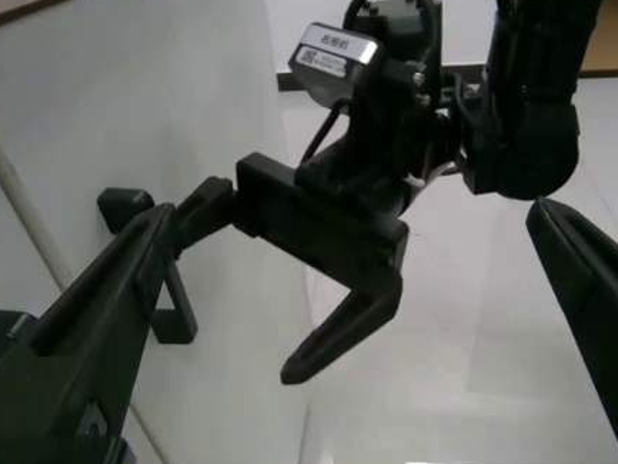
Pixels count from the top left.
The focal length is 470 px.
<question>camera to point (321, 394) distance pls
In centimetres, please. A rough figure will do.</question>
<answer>about 81 cm</answer>
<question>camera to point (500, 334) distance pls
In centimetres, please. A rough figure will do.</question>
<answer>about 89 cm</answer>
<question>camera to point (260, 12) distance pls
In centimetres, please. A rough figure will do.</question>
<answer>about 48 cm</answer>
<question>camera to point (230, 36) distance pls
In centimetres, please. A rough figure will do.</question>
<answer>about 40 cm</answer>
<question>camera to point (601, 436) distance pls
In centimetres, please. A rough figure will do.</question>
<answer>about 73 cm</answer>
